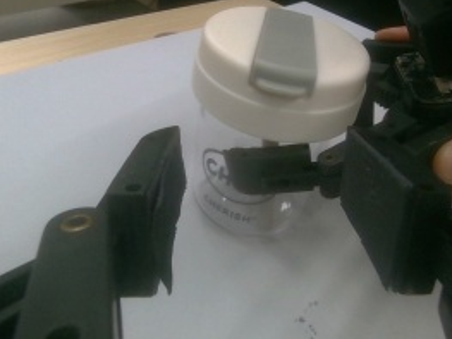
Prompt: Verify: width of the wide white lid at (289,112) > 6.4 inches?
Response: No

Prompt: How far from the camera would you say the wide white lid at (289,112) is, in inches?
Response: 6 inches

